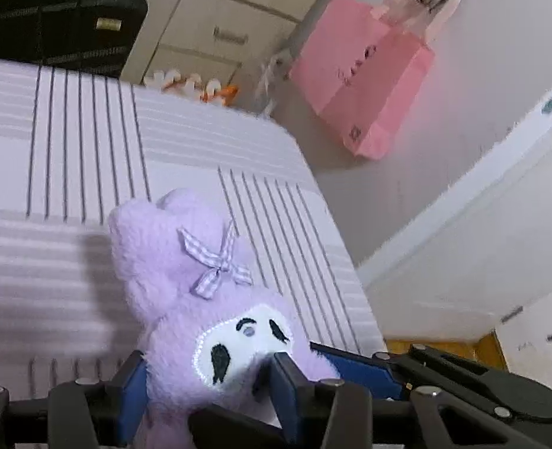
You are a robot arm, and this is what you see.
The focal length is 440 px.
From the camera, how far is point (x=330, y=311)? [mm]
284 millimeters
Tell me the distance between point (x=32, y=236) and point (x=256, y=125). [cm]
22.7 centimeters
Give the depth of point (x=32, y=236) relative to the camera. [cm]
19.2 centimeters
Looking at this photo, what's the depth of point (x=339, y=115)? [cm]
90.0 centimeters
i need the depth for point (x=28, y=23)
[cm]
61.5 centimeters
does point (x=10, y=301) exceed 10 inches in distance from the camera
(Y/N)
N
